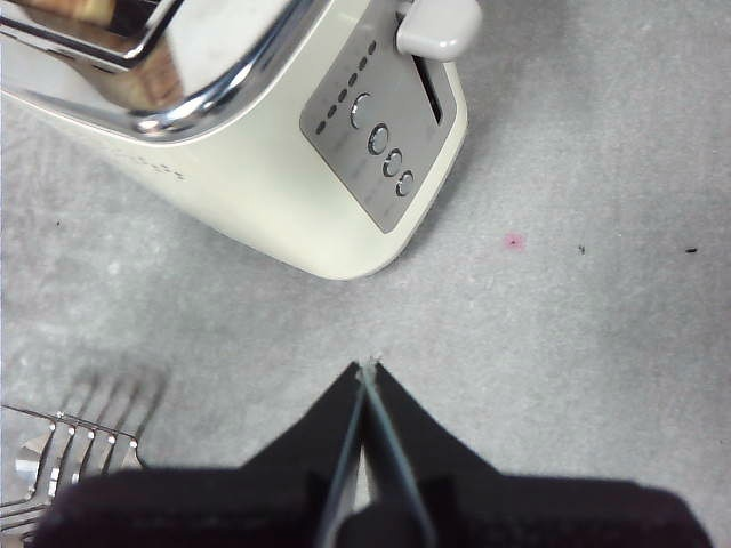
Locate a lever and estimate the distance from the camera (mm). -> [436, 25], 198 millimeters
